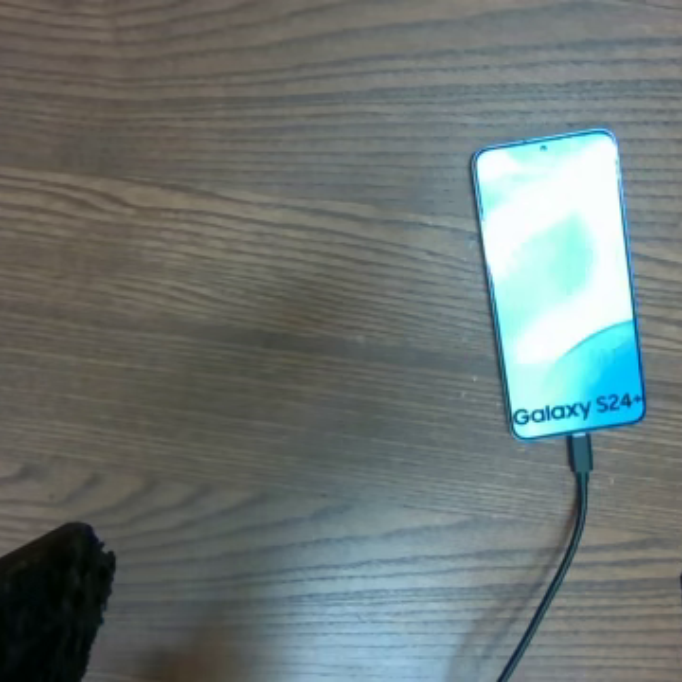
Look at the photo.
the phone @ (548, 180) distance to camera = 31.9 centimetres.
physical length of the phone @ (548, 180) = 15.7 centimetres.
the phone @ (548, 180) physical width = 7.6 centimetres.
